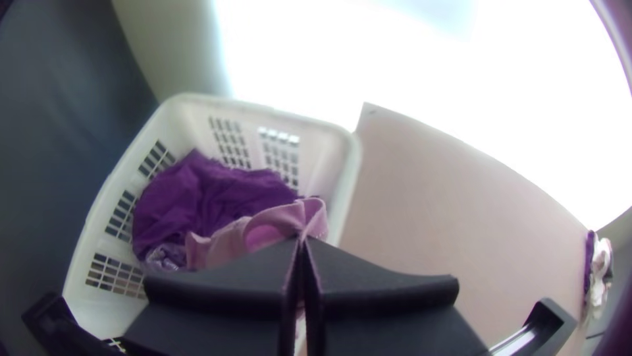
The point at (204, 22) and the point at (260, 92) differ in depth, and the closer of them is the point at (204, 22).
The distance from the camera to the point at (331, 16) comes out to 390 millimetres.
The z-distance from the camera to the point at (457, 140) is 366 millimetres.
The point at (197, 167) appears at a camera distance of 446 millimetres.
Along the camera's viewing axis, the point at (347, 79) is 516 millimetres out.
